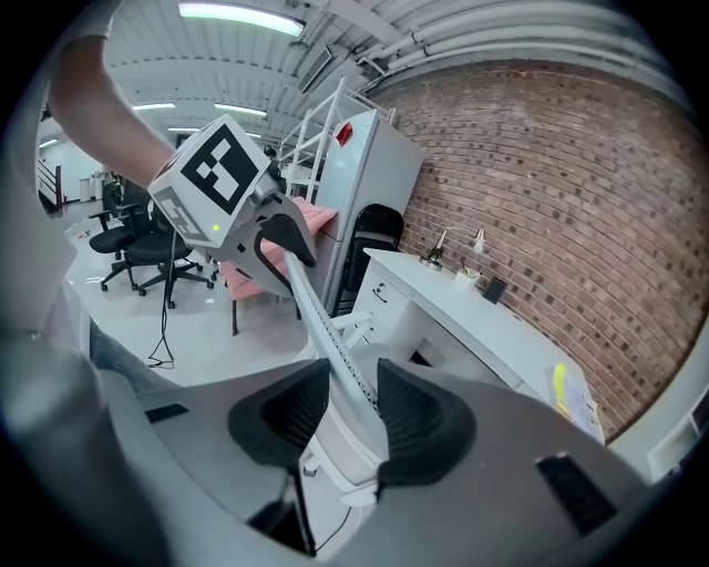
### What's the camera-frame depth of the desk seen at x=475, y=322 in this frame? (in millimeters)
495mm.

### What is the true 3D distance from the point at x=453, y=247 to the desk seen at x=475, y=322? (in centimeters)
68.1cm.

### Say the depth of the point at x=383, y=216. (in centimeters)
110.8cm.

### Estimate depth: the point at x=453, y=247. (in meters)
1.018m.

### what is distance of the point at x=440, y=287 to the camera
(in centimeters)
69.6cm.

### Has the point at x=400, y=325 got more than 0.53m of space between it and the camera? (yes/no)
Yes.

